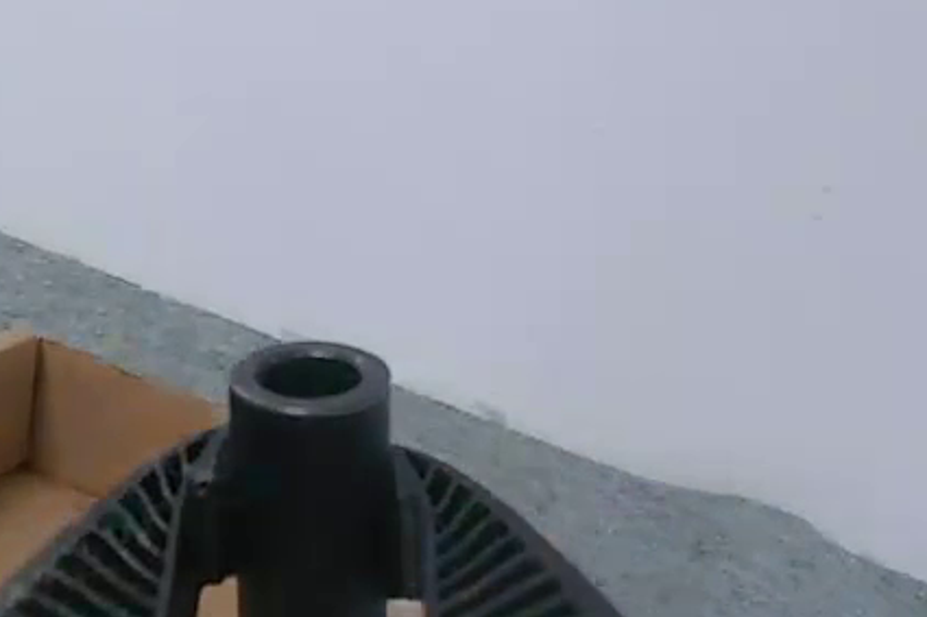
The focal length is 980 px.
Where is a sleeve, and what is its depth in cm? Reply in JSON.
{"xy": [310, 504], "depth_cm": 11.1}
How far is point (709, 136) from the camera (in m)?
0.378
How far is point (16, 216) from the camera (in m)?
0.442
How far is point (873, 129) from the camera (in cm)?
36.7
